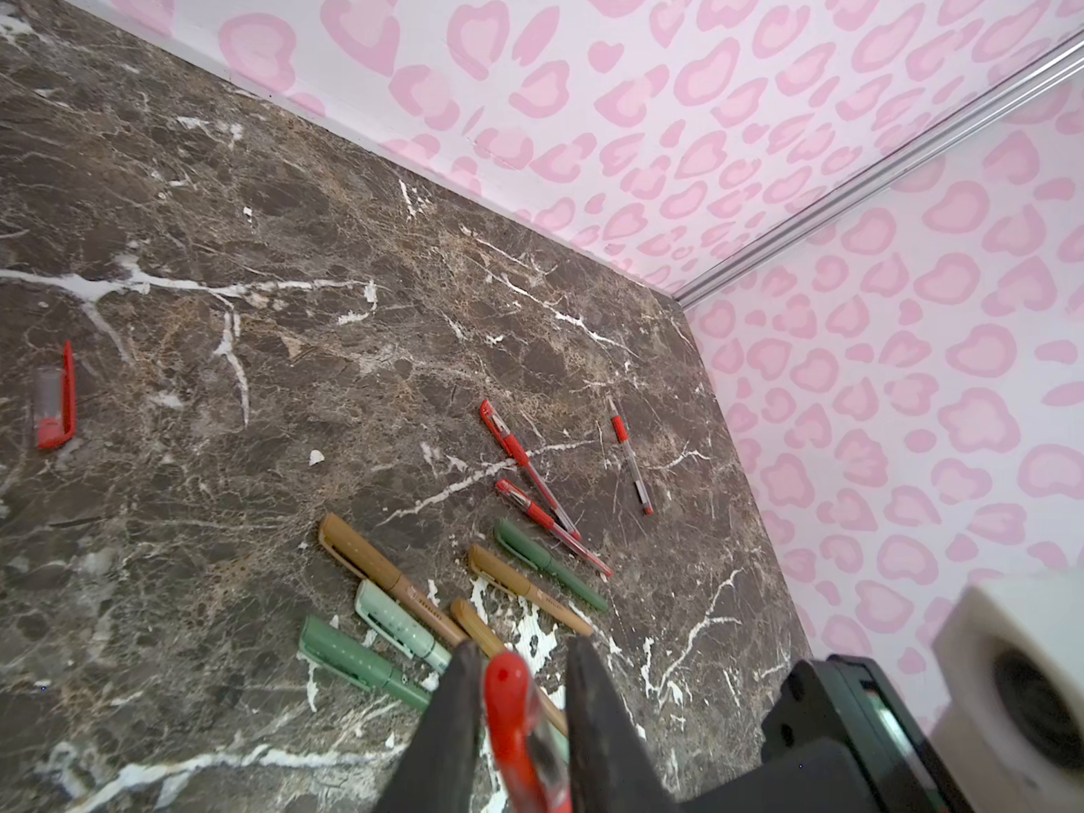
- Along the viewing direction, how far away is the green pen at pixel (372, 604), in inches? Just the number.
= 10.8
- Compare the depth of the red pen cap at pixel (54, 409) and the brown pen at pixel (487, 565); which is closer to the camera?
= red pen cap
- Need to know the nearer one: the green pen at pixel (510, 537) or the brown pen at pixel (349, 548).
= brown pen
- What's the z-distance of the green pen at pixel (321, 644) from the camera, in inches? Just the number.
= 9.8
